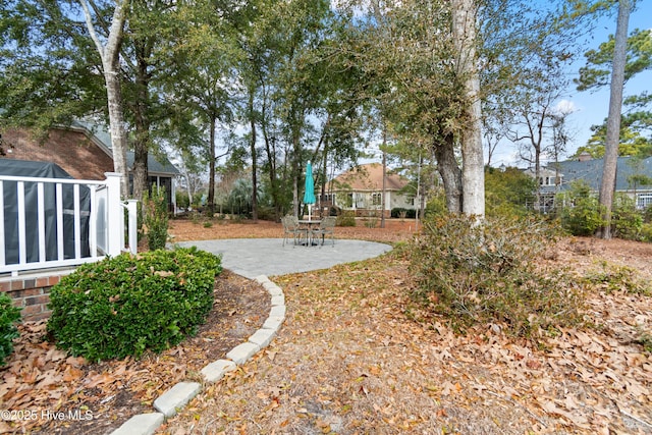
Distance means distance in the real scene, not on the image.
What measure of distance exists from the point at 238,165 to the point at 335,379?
56.6 feet

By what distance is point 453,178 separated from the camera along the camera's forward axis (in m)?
6.05

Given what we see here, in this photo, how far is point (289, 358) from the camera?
2434mm

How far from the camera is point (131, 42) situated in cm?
1161

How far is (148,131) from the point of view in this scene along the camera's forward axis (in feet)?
41.7

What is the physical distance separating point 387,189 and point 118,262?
2533 cm

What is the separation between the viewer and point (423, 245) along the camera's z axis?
139 inches

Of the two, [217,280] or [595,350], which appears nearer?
[595,350]

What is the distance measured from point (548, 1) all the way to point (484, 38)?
1.42 m

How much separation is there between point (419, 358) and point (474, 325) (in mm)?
776

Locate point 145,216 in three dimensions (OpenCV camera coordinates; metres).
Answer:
(-3.77, -0.02, 5.94)

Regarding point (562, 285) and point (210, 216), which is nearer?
point (562, 285)

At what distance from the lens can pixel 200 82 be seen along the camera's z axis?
12.6 m

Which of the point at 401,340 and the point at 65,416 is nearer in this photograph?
the point at 65,416

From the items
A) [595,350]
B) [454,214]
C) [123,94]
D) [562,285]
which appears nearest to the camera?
[595,350]

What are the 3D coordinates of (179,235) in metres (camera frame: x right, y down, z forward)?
(-5.41, 0.68, 10.55)

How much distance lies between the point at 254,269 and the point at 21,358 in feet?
10.3

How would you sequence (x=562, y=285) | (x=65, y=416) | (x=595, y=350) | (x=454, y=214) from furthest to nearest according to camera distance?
(x=454, y=214), (x=562, y=285), (x=595, y=350), (x=65, y=416)

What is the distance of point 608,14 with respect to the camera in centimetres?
699

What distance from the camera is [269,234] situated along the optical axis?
11273 mm

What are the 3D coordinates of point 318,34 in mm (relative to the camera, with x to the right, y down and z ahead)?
(-288, -6916, 10750)

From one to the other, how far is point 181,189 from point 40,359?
40963 mm

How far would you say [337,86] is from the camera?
1015cm
